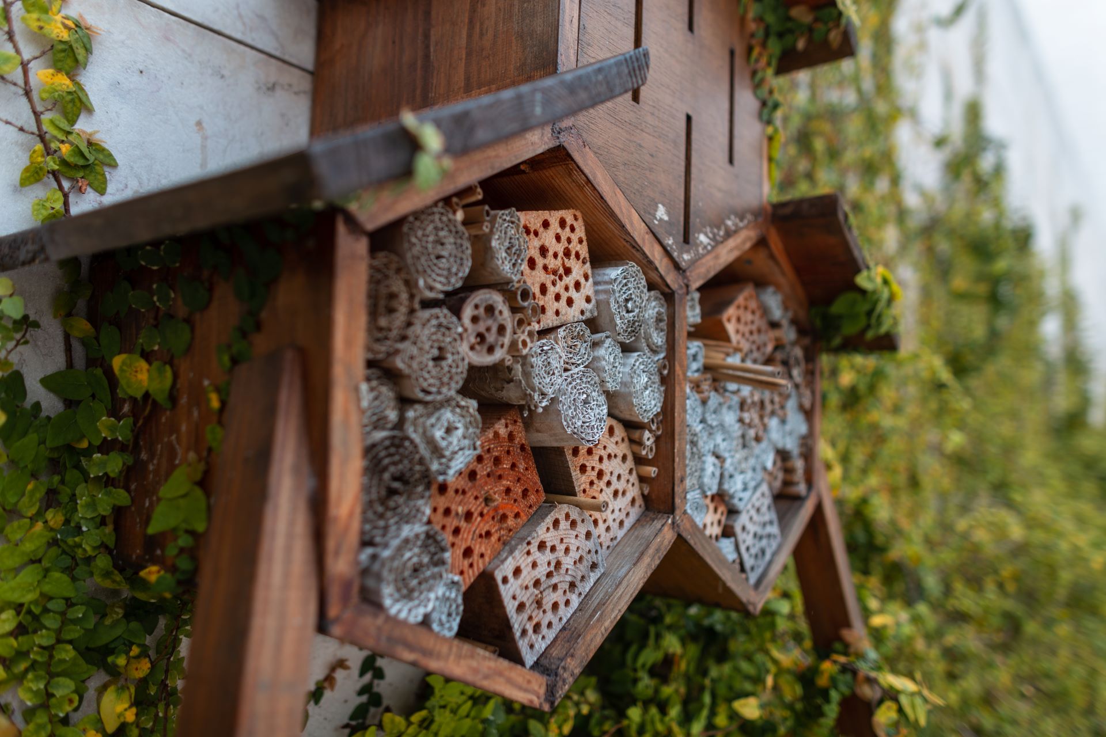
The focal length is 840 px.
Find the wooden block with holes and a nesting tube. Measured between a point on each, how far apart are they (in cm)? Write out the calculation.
Wooden block with holes: at (488, 494), depth ≈ 57.8 cm
Nesting tube: at (393, 485), depth ≈ 48.7 cm
Gap in the image plane ≈ 5.2 cm
Depth gap = 57.8 - 48.7 = 9.1 cm
Distance = √(gap in the image plane² + depth gap²) = √(5.2² + 9.1²) = 10.5 cm
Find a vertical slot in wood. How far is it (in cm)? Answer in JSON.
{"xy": [687, 181], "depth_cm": 75.9}
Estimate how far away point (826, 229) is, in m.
0.881
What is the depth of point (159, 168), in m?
0.687
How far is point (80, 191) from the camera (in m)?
0.630
